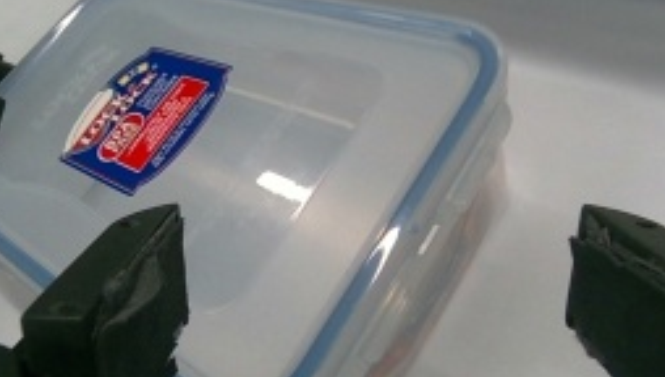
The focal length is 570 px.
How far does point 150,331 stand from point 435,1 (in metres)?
0.230

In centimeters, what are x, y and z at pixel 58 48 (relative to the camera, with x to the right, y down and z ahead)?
(-10.8, -5.5, 22.6)

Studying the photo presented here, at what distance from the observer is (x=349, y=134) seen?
15.0 cm

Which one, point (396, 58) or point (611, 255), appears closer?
point (611, 255)

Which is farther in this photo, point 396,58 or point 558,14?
point 558,14

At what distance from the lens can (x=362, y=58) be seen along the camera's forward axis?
0.530 ft

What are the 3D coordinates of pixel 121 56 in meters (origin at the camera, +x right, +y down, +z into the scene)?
(-0.076, -0.047, 0.205)

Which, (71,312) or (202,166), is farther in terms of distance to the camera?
(202,166)

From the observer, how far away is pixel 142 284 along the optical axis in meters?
0.081

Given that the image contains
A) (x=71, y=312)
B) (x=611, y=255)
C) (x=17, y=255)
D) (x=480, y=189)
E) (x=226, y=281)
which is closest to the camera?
(x=71, y=312)

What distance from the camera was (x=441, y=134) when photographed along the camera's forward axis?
14.1 centimetres

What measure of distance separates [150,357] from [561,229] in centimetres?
14.9

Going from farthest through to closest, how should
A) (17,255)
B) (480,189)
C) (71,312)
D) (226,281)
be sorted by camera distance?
(480,189)
(17,255)
(226,281)
(71,312)

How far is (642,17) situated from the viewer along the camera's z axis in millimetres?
223

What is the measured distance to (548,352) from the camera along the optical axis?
0.557 feet

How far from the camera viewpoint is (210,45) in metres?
0.188

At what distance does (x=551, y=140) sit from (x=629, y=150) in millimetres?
26

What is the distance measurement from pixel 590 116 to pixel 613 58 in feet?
0.092

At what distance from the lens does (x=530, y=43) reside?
0.237 meters

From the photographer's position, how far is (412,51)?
0.158 m

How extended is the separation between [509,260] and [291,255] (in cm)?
8.7

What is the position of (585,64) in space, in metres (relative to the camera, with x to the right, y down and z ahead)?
(0.098, -0.048, 0.222)
